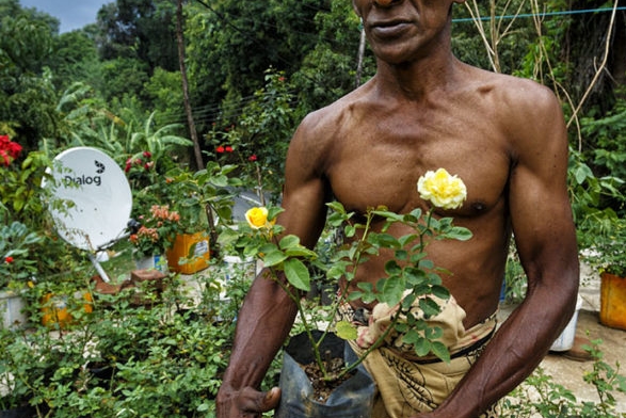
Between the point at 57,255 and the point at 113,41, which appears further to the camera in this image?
the point at 113,41

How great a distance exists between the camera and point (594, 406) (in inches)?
91.2

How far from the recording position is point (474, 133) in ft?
4.33

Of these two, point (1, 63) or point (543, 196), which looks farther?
point (1, 63)

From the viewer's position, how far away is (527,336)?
1.17 meters

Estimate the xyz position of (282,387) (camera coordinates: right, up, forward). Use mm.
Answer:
(-63, -375, 1097)

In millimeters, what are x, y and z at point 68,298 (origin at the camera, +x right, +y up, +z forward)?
(-1551, -563, 3354)

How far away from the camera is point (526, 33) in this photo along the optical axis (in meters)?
10.6

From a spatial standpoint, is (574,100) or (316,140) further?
(574,100)

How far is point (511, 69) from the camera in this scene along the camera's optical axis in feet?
35.5

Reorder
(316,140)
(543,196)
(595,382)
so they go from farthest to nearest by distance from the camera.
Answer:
(595,382), (316,140), (543,196)

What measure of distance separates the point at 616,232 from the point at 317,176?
3880 mm

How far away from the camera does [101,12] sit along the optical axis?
35.4 meters

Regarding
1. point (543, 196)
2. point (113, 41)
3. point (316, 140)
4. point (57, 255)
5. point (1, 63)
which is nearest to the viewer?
point (543, 196)

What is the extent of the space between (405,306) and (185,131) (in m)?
22.5

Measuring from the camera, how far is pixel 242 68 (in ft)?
59.4

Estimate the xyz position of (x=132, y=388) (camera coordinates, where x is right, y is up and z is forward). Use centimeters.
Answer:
(-87, -87, 256)

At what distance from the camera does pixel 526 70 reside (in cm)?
454

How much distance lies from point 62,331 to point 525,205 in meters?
3.09

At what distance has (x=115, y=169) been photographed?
16.4 feet

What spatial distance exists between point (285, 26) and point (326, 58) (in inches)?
147

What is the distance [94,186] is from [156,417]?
299 cm

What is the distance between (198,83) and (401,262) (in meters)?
20.9
